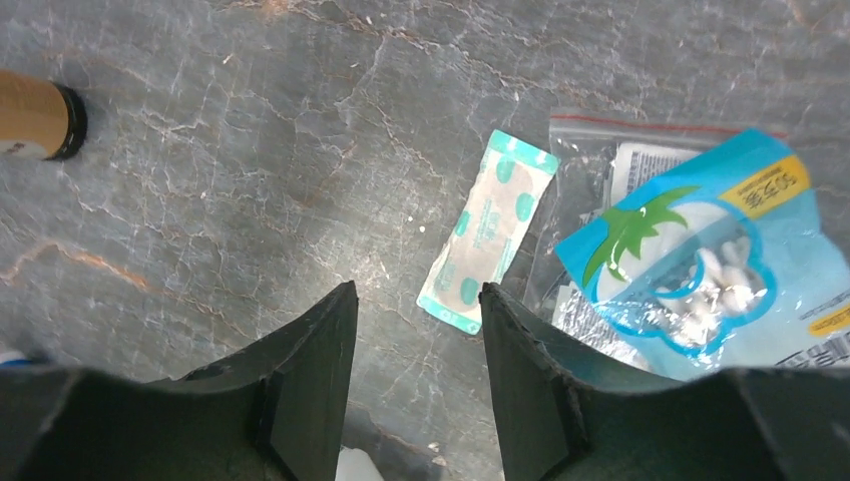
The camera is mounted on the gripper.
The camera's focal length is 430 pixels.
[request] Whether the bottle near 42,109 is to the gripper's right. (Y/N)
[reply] N.
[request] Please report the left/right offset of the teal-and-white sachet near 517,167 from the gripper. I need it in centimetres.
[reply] It comes to 4.3 centimetres to the right.
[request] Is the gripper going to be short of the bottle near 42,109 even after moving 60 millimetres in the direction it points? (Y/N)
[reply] Y.
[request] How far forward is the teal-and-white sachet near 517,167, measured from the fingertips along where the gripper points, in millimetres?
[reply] The teal-and-white sachet near 517,167 is 63 millimetres ahead.
